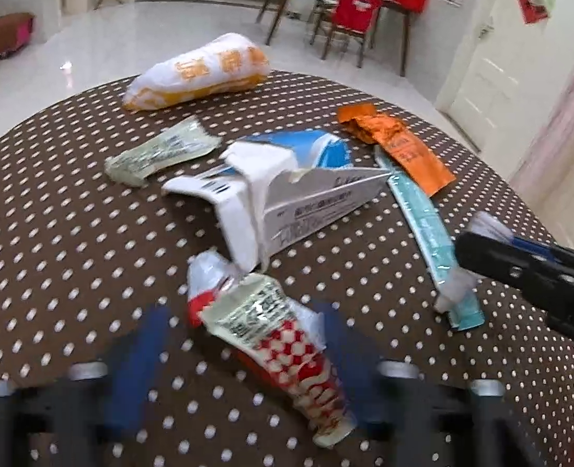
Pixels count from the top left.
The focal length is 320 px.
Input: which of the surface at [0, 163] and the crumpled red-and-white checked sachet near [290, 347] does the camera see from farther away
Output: The surface at [0, 163]
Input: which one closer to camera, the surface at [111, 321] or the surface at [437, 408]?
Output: The surface at [437, 408]
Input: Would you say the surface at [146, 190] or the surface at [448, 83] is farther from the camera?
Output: The surface at [448, 83]
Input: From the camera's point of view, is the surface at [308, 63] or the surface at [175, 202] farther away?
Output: The surface at [308, 63]
